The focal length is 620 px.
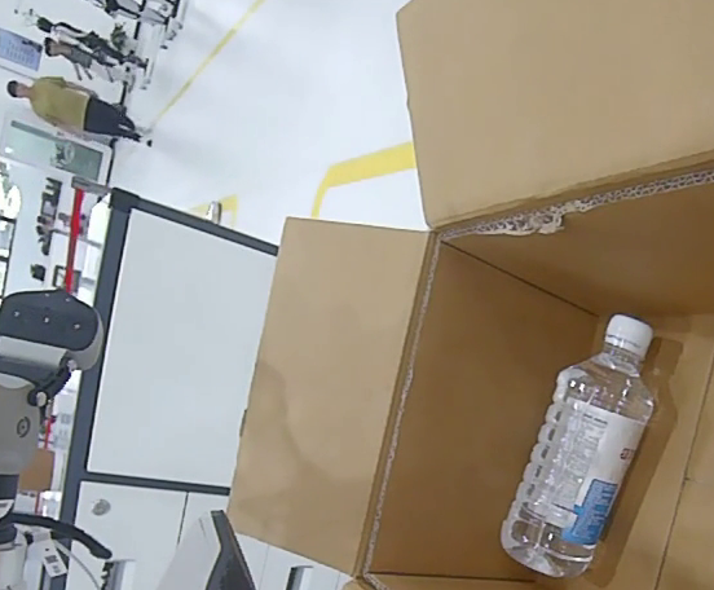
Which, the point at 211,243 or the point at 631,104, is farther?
the point at 211,243

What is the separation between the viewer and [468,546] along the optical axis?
0.41 metres

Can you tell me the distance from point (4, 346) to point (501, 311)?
303mm

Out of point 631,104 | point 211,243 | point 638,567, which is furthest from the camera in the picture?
point 211,243

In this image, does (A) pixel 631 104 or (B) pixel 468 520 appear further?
(B) pixel 468 520

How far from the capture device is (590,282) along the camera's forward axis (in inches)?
15.81

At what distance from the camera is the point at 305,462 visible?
17.32 inches

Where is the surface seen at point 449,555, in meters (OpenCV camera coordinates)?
(0.058, 0.182, 0.410)

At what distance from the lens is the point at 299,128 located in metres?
3.38

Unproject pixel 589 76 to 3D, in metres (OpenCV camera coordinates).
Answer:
(0.099, -0.093, 0.281)

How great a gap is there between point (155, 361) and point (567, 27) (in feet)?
2.45

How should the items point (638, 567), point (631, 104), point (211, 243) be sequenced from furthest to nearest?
point (211, 243)
point (638, 567)
point (631, 104)

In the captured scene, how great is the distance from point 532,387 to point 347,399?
0.429 feet

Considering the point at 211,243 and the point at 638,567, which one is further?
the point at 211,243

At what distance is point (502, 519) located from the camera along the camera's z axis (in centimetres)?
42.4

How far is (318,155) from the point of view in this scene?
3.09 m

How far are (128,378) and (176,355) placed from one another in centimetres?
6.5

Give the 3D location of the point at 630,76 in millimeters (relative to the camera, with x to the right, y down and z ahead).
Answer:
(109, -88, 259)

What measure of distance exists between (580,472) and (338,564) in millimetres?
170

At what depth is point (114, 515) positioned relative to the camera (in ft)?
2.87

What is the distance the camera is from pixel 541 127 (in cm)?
31.1

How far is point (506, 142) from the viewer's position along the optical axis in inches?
13.22

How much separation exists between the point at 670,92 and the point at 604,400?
211mm
